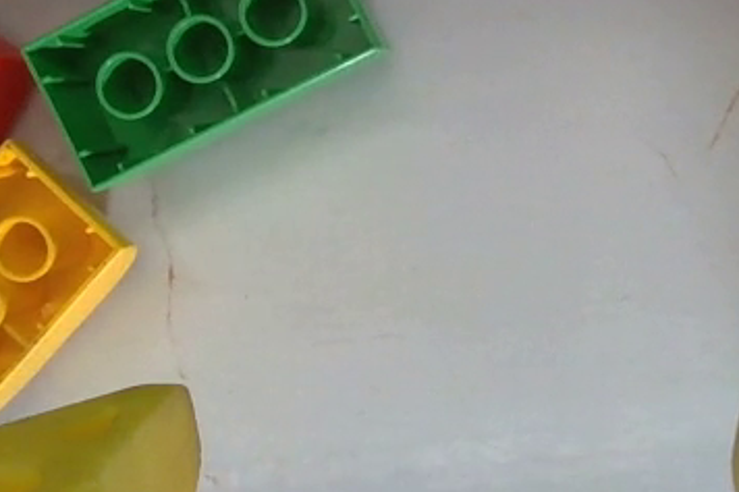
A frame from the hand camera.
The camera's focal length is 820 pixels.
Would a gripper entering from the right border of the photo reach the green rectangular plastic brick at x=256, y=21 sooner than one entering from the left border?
no

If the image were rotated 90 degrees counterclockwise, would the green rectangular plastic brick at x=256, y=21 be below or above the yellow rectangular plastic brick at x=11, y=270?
above

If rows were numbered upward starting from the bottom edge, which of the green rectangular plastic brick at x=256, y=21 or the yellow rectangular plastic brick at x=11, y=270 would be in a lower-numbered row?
the yellow rectangular plastic brick

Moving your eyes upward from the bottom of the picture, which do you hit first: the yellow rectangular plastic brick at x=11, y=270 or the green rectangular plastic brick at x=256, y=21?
the yellow rectangular plastic brick

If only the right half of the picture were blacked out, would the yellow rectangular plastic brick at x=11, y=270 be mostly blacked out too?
no

